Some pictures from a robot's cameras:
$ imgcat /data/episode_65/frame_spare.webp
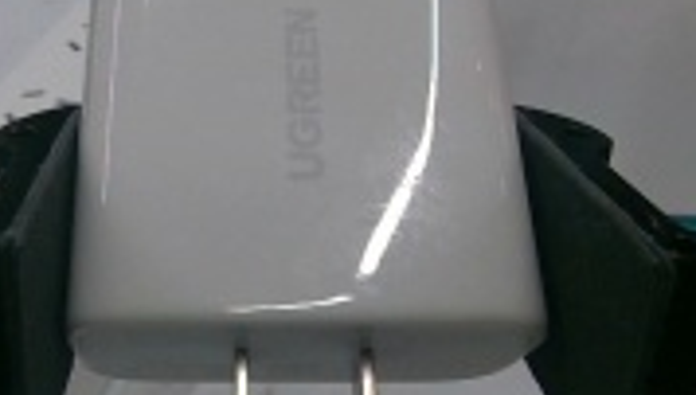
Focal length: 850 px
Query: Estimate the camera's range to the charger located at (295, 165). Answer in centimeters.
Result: 9.2 cm
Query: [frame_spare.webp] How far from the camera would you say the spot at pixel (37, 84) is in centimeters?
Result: 29.4 cm
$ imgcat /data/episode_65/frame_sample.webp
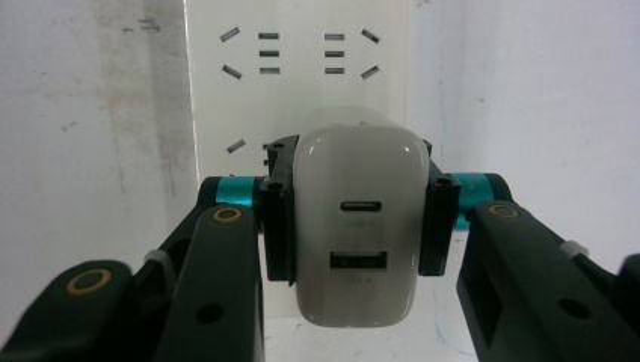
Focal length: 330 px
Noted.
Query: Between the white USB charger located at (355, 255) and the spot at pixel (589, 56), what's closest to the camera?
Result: the white USB charger located at (355, 255)
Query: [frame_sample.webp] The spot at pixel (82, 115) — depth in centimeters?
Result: 14.9 cm
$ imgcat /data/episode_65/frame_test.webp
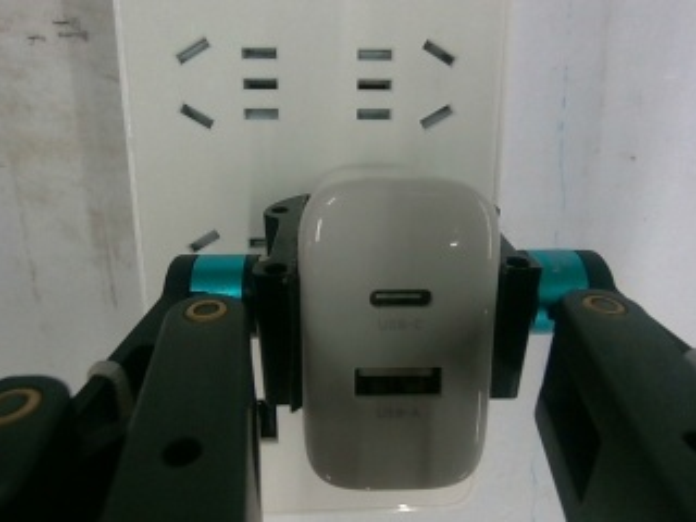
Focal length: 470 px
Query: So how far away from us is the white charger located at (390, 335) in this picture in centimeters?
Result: 8.4 cm
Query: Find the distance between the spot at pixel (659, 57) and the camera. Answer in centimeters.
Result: 13.7 cm
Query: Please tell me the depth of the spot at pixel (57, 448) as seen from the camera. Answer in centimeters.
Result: 5.3 cm
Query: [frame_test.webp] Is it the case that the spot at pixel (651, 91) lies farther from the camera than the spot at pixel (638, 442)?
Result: yes
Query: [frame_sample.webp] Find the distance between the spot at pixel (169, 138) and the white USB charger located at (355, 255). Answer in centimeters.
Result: 11.2 cm
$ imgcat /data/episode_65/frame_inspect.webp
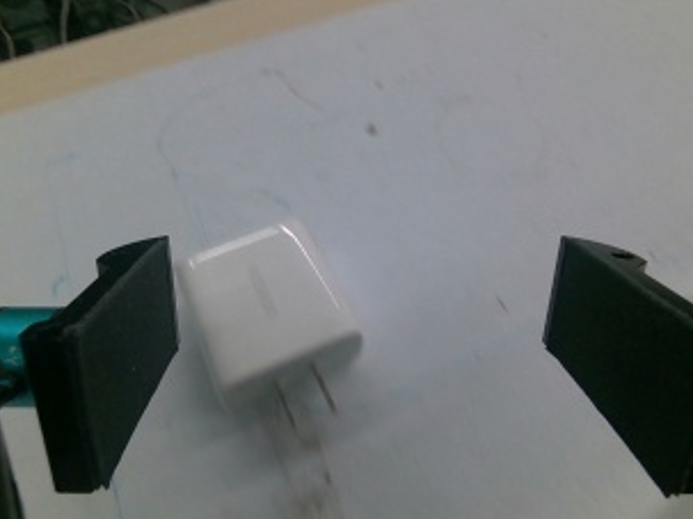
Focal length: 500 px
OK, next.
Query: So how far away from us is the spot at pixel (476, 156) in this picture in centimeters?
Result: 22.7 cm
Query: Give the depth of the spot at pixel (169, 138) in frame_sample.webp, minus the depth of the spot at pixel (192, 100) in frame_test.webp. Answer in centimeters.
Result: 5.1 cm
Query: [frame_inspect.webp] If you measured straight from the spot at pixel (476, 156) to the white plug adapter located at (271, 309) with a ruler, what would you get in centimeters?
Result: 12.7 cm
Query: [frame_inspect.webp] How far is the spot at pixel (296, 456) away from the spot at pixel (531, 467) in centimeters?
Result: 7.3 cm
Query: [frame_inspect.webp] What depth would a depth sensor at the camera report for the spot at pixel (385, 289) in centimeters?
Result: 18.8 cm
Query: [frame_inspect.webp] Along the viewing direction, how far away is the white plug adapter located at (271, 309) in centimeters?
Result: 15.1 cm
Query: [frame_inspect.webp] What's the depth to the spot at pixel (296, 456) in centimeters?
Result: 15.5 cm
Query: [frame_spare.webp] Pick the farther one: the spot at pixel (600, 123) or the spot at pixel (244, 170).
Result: the spot at pixel (600, 123)
